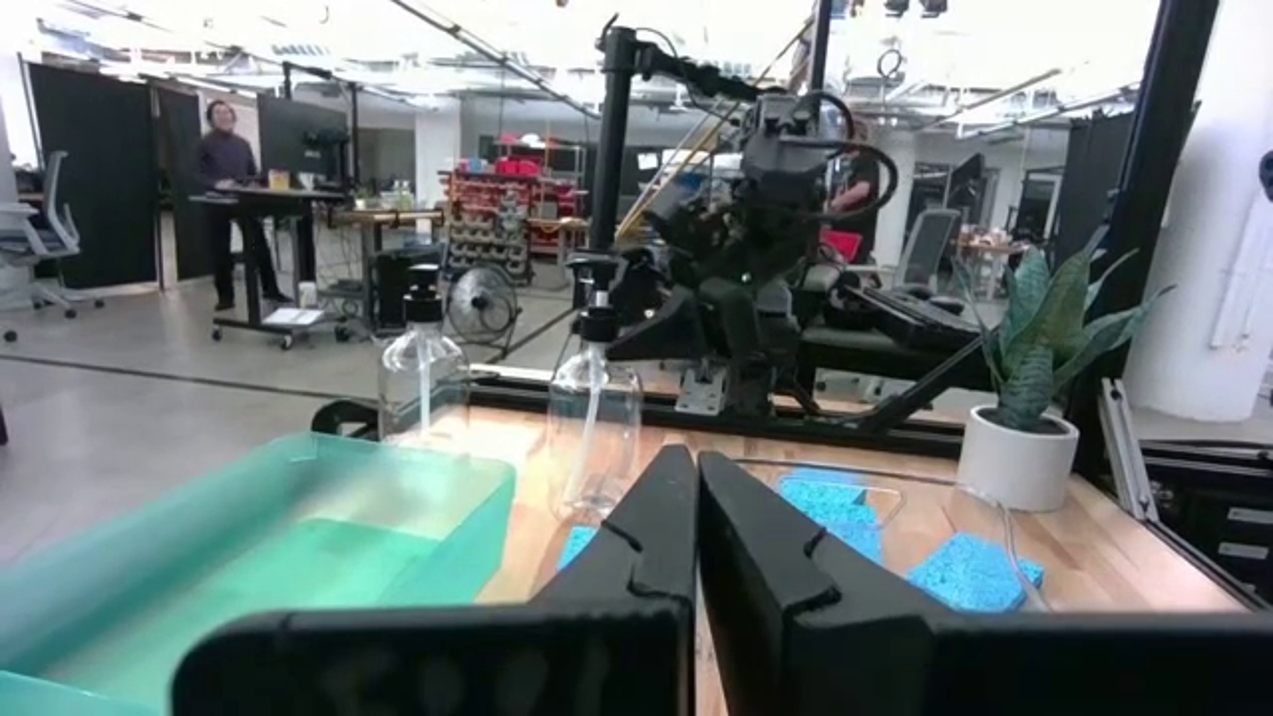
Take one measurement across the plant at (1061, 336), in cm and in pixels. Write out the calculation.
Actual size ≈ 9.7 cm
Edges: (1008, 291), (1091, 362)
Apparent size = √((1091 − 1008)² + (362 − 291)²) = 109 px
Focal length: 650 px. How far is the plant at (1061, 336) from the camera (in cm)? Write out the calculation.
Depth = focal length × actual size ÷ apparent size = 650 × 9.7 ÷ 109 = 57.8 cm
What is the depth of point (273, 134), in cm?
344.5
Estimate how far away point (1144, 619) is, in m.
0.036
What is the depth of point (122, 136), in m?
3.404
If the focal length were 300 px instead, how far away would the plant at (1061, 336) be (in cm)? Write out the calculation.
Depth = focal length × actual size ÷ apparent size = 300 × 9.7 ÷ 109 = 26.7 cm
